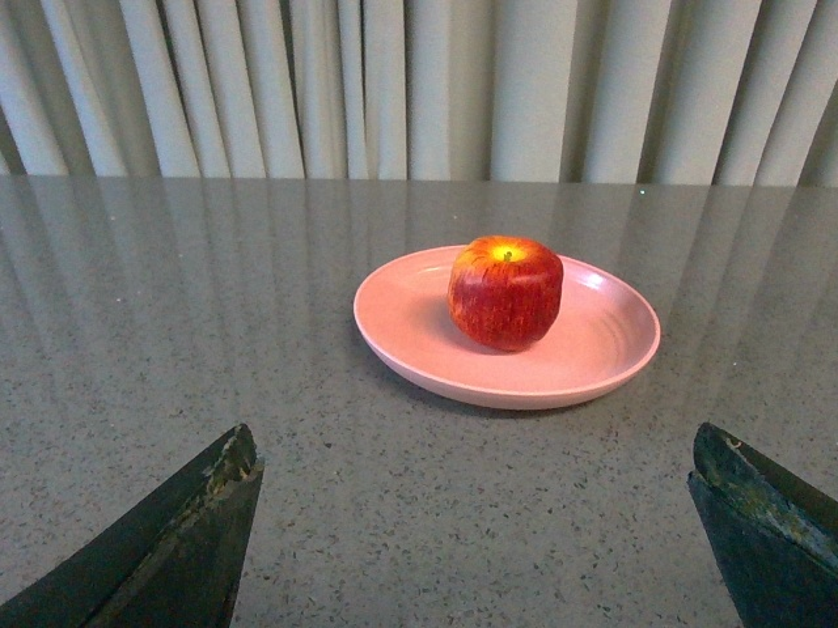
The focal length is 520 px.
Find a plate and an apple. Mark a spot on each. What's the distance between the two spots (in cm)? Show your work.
Plate: at (604, 336), depth ≈ 34.9 cm
Apple: at (504, 287), depth ≈ 29.7 cm
Difference in the image plane ≈ 8.1 cm
Depth difference = 34.9 - 29.7 = 5.2 cm
Straight-line distance = √(difference in the image plane² + depth difference²) = √(8.1² + 5.2²) = 9.6 cm
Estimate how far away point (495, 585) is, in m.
0.200
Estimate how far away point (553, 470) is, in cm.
25.4
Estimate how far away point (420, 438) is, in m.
0.272
